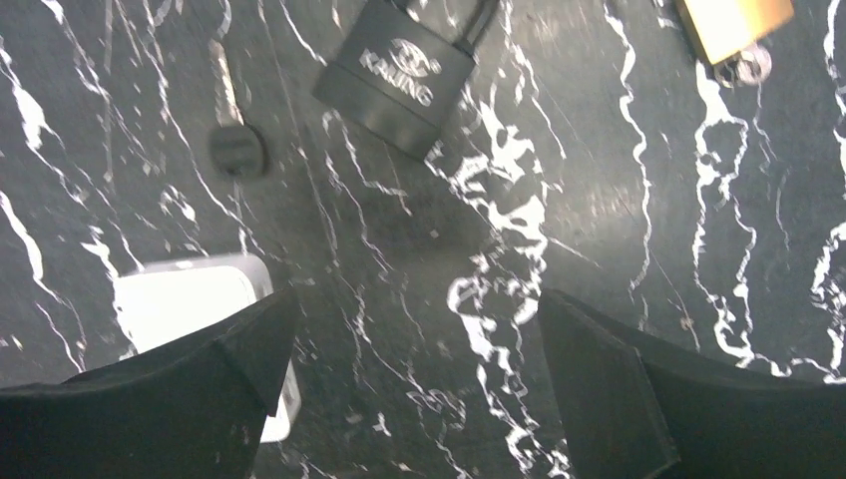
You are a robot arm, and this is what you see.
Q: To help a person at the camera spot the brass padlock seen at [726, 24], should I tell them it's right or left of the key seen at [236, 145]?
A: right
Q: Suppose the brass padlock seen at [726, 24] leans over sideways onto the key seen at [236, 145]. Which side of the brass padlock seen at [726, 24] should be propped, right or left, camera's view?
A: left
